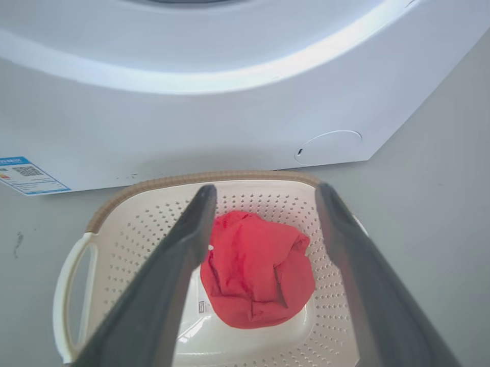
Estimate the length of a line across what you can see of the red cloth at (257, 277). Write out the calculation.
Physical span ≈ 14.4 cm
Opposite edges: (242, 328), (274, 222)
Span in pixels = √((274 - 242)² + (328 - 222)²) = 111 px
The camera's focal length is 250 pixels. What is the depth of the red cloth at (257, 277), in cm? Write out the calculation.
Distance from the camera = focal length × physical span / span in pixels = 250 × 14.4 / 111 = 32.4 cm
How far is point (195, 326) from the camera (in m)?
0.360
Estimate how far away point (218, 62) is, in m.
0.261
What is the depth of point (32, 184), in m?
0.372
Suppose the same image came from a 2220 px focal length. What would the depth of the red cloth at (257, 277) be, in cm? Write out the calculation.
Distance from the camera = focal length × physical span / span in pixels = 2220 × 14.4 / 111 = 288.0 cm
